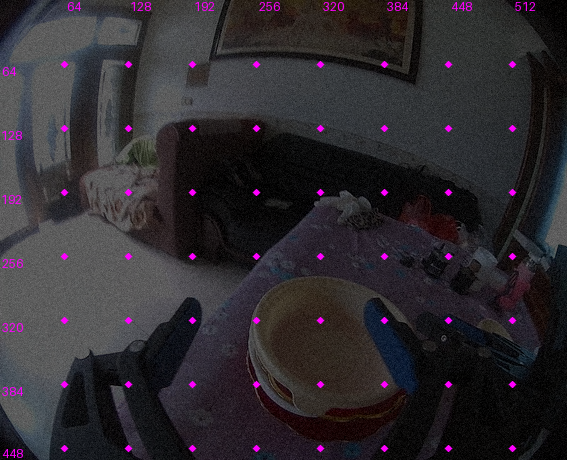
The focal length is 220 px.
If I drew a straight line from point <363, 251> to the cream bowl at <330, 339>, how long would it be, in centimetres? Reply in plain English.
The segment joining point <363, 251> and the cream bowl at <330, 339> has a length of 35 centimeters.
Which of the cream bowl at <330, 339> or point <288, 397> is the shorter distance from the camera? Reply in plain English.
Looking at the cream bowl at <330, 339> and point <288, 397>, the camera sits closer to point <288, 397>.
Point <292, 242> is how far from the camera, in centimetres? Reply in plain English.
Relative to the camera, point <292, 242> sits at a depth of 47 centimeters.
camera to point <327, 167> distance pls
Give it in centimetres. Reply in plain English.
Along the camera's viewing axis, point <327, 167> is 152 centimeters out.
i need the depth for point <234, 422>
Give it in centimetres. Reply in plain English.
Point <234, 422> is at a depth of 16 centimeters.
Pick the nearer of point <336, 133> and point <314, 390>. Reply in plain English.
In the depth comparison of point <336, 133> and point <314, 390>, the closer one is point <314, 390>.
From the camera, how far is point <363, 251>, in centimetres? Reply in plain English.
Relative to the camera, point <363, 251> sits at a depth of 51 centimeters.
